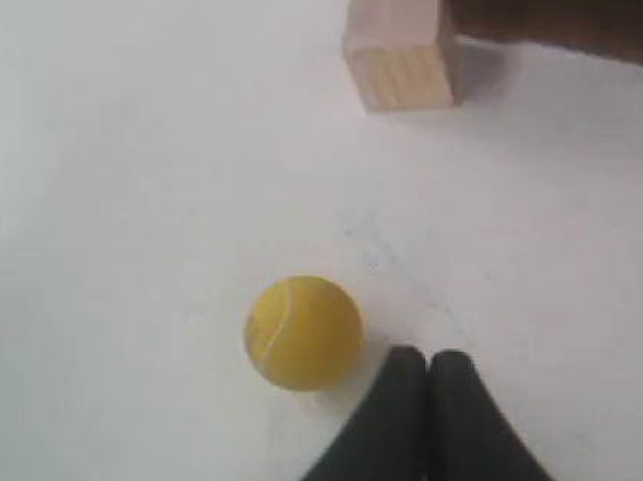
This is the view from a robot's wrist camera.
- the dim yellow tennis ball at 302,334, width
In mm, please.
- roughly 57 millimetres
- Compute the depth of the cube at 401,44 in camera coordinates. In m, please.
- Somewhere near 0.443 metres.
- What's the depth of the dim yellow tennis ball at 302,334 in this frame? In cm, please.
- Approximately 35.7 centimetres.
